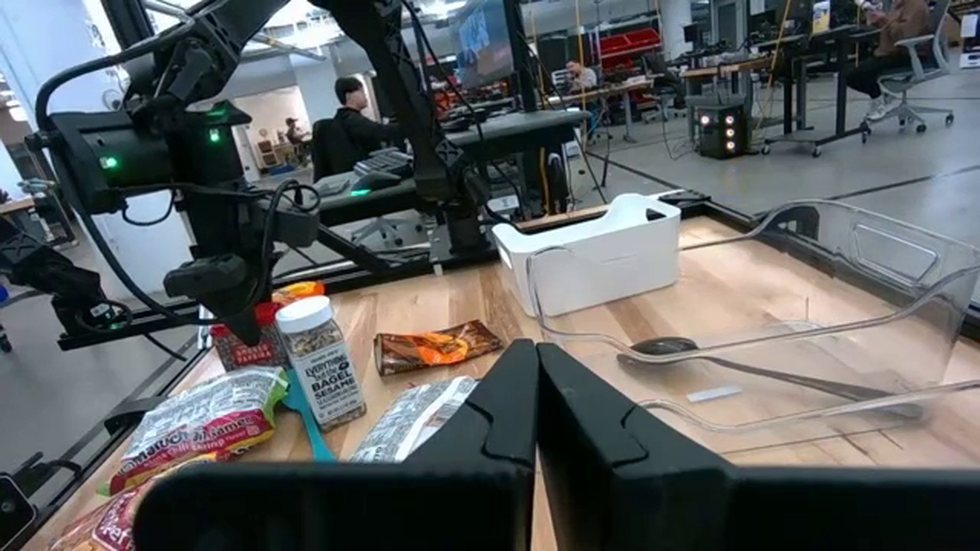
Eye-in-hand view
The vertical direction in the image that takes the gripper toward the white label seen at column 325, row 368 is down.
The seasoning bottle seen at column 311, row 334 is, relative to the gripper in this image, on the left.
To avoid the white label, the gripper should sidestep right.
